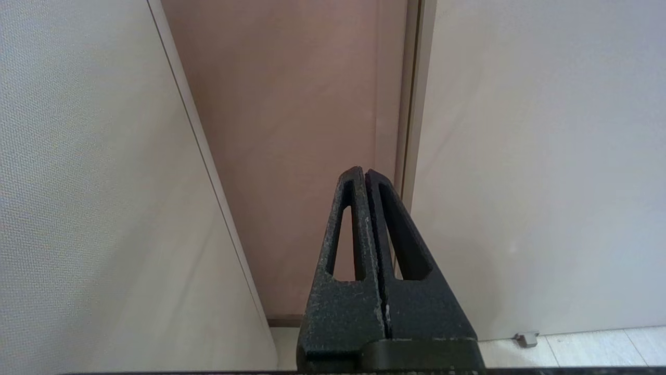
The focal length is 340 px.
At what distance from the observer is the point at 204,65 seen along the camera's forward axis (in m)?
0.48

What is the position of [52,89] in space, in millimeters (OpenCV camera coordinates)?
(-174, -64, 203)

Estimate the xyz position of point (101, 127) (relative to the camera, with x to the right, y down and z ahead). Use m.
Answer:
(-0.171, -0.048, 0.241)

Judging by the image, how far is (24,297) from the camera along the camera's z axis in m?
0.18

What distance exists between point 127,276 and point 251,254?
1.573 feet

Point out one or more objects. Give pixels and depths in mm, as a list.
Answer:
- small door stop [526, 339]: 795 mm

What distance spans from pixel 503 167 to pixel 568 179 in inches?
4.36

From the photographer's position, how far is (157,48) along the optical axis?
316 mm

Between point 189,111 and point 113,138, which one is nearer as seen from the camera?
point 113,138

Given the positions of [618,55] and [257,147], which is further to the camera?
[257,147]

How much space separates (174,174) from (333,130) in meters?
0.28

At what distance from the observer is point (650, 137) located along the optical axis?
0.48 m

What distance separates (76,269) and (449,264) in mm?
577

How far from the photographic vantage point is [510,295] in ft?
2.32

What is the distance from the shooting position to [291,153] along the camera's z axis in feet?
1.89

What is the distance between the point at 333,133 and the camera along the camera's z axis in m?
0.55

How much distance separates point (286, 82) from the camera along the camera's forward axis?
0.50 meters

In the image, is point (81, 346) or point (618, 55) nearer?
point (81, 346)
